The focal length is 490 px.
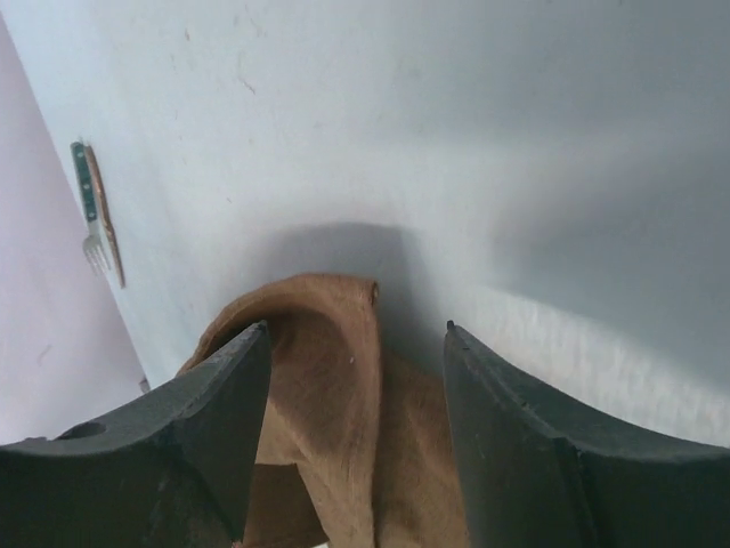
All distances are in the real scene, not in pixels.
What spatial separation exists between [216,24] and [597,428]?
22.9 centimetres

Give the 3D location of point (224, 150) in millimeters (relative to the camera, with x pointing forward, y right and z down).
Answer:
(267, -77, -67)

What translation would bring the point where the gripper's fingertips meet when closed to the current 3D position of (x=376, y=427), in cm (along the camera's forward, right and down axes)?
(2.7, 0.7, 3.8)

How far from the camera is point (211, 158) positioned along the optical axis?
282 mm

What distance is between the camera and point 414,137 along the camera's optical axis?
0.521ft

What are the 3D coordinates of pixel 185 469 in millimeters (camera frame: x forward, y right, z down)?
(76, -28, 30)

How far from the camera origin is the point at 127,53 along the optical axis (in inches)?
12.68

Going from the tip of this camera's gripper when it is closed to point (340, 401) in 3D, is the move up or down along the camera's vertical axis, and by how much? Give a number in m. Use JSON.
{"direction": "down", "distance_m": 0.034}

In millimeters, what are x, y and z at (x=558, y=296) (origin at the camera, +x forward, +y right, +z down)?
(140, 55, 6)

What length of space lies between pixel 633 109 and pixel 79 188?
0.607 m

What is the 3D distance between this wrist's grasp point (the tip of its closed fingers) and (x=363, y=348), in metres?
0.040

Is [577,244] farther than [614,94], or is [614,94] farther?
[577,244]

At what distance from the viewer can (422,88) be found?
0.487 feet

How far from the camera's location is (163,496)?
0.068 metres

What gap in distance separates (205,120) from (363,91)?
0.135 meters

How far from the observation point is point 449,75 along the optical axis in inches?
5.50

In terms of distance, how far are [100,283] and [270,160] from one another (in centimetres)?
69.3

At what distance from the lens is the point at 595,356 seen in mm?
138

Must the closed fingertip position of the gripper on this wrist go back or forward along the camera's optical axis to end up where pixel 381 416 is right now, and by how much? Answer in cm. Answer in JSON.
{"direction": "forward", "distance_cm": 3.6}

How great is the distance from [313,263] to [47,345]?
724 millimetres

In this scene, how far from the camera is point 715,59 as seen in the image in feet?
0.306

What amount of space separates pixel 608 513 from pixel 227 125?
244mm

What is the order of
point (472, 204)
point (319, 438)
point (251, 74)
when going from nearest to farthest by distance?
point (472, 204) < point (319, 438) < point (251, 74)

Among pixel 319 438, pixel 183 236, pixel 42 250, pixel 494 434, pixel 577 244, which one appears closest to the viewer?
pixel 494 434

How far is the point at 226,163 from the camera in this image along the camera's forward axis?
270 mm

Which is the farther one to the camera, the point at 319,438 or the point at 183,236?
the point at 183,236

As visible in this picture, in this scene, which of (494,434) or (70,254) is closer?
(494,434)
